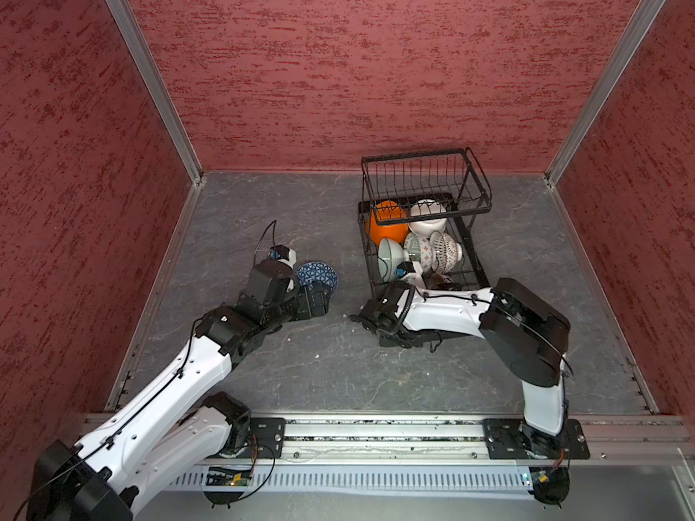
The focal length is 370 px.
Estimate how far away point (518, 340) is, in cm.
48.4
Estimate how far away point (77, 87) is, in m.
0.746
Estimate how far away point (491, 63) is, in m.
0.967
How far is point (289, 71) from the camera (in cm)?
98.4
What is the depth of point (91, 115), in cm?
78.7
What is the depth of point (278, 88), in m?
1.026
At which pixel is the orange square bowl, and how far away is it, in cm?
(399, 233), 100.3 cm
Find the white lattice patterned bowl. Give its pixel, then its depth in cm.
(446, 250), 92.2 cm
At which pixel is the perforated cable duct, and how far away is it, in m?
(512, 477), 0.718 m
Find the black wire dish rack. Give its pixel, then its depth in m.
(399, 190), 0.927 m
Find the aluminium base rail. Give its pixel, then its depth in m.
(308, 438), 0.764 m
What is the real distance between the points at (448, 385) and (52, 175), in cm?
89.4
